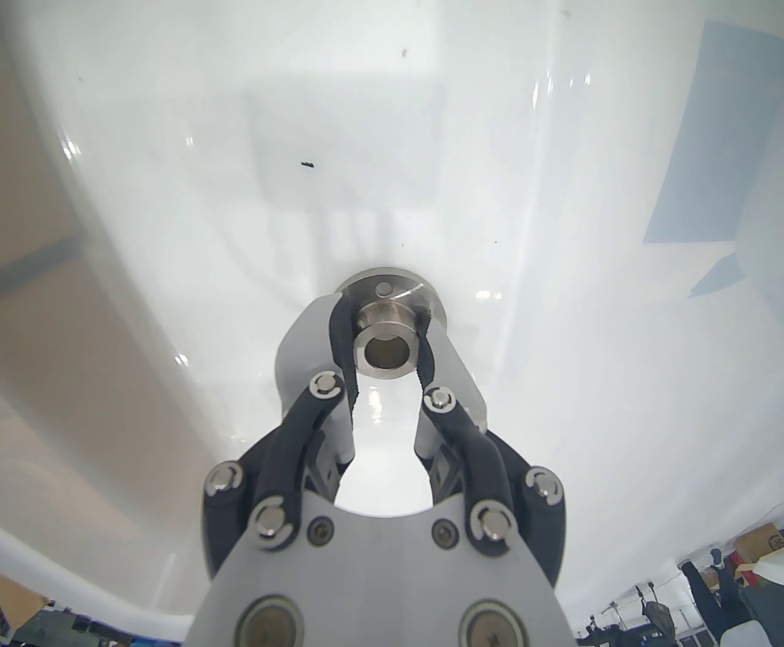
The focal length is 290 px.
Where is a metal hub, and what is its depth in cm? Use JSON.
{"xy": [388, 299], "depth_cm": 12.5}
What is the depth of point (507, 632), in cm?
4.6
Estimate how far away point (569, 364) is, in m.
0.16
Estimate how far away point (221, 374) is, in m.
0.16
